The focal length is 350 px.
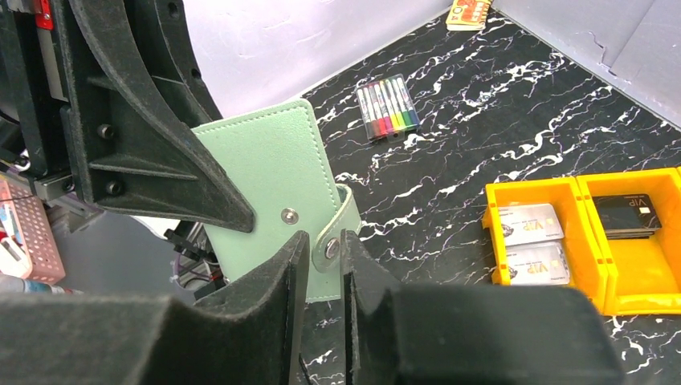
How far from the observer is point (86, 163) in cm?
15.8

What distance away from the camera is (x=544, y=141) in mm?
601

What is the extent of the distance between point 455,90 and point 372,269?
68.2cm

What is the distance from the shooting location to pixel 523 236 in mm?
514

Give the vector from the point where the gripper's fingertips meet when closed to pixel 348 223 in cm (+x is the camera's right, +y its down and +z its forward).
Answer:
(1.2, -0.4, 2.4)

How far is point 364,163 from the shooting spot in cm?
66.4

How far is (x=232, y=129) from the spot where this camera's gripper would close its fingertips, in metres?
0.065

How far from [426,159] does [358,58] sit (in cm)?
32.5

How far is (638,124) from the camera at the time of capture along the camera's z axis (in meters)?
0.577

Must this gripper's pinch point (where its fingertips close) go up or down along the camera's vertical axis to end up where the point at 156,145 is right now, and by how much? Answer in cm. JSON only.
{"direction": "up", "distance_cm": 4.2}

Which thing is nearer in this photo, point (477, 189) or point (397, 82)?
point (477, 189)

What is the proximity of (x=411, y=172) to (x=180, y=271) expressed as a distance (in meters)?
0.466

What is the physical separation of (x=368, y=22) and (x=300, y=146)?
747mm

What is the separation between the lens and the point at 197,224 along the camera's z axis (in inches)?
20.33

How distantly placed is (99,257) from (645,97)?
1.069 metres

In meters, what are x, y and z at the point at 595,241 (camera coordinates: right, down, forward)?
(0.322, 0.058, 0.437)

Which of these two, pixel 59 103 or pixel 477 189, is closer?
pixel 59 103

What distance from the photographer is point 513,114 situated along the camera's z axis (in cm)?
64.2

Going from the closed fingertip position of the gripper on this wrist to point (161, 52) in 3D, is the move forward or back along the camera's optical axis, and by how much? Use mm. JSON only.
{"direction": "forward", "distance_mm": 21}

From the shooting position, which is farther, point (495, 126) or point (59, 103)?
point (495, 126)

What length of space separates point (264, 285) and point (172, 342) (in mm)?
46

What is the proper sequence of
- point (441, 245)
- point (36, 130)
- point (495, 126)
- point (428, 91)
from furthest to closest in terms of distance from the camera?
point (428, 91) > point (495, 126) > point (441, 245) > point (36, 130)

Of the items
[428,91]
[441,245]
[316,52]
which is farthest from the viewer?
[316,52]

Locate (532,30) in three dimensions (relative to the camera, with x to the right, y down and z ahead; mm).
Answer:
(400, -349, 723)

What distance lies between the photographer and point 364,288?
0.084 metres

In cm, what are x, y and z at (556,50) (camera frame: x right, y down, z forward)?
(42.9, -29.2, 68.7)

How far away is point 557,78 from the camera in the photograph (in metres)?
0.657
